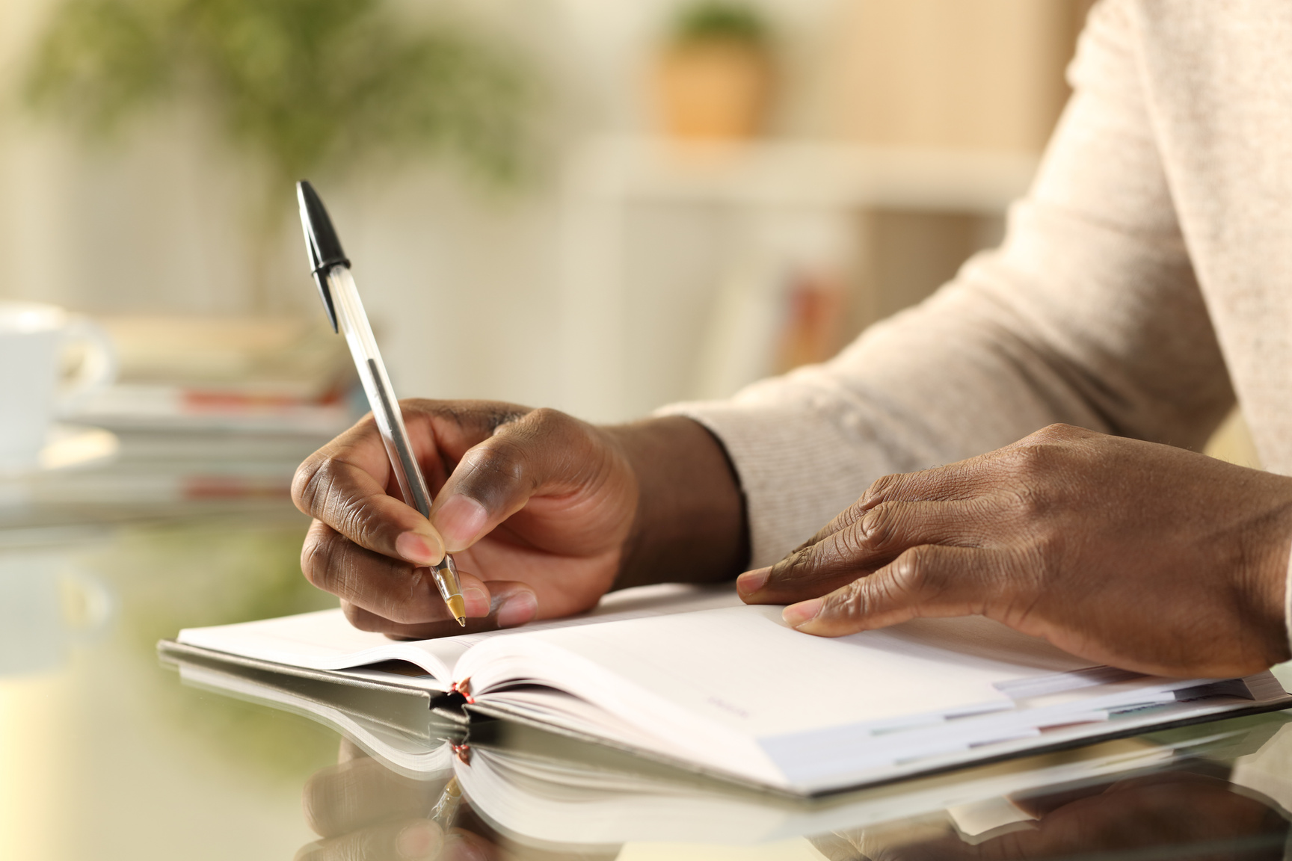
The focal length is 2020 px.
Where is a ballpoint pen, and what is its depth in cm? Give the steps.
Pixel: (370, 371)
Endpoints: (300, 184), (463, 622)
Size in the image = sqrt((463 - 300)**2 + (622 - 184)**2) = 467 px
Real size ~ 14.3 cm
Distance from the camera = focal length * real size / size in the image = 2020 * 14.3 / 467 = 61.9 cm
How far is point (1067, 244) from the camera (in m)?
0.85
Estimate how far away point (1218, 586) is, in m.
0.53
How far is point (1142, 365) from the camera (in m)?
0.84
